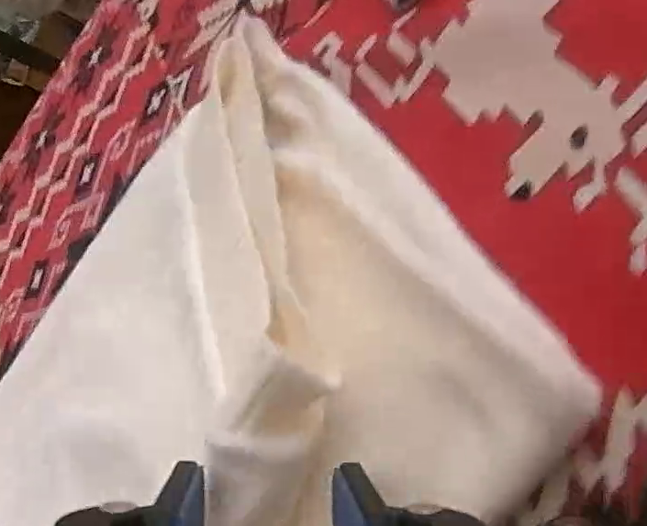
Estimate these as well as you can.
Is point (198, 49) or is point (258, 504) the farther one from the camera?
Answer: Point (198, 49)
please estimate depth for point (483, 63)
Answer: 198mm
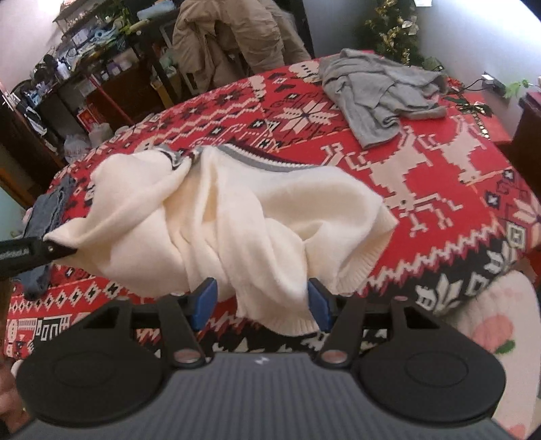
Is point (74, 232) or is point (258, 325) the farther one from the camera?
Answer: Point (258, 325)
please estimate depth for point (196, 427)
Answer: 33mm
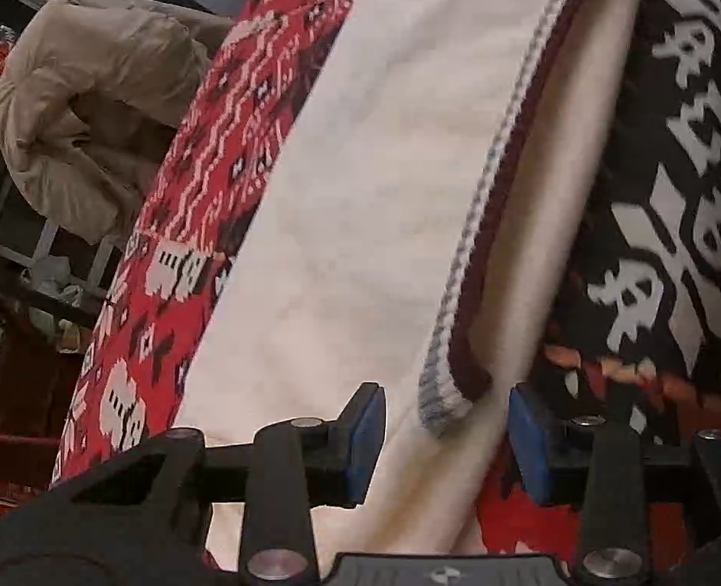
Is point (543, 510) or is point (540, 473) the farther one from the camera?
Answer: Point (543, 510)
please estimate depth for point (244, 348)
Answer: 275mm
